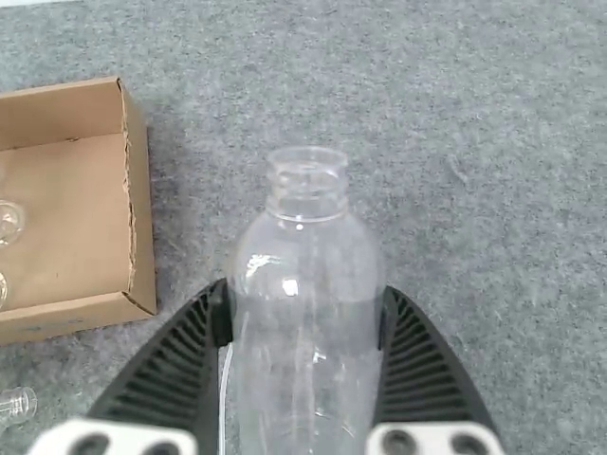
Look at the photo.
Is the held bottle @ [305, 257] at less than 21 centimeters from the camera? yes
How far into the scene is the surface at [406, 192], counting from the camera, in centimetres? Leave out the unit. 30.0
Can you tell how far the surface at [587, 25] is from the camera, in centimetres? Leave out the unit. 35.9
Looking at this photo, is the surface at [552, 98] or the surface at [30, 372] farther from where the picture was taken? surface at [552, 98]
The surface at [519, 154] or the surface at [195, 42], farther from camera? surface at [195, 42]
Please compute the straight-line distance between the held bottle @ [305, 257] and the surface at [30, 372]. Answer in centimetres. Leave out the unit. 23.1
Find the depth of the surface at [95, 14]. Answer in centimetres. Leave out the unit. 38.3
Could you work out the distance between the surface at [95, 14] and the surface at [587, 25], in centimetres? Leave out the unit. 42.3
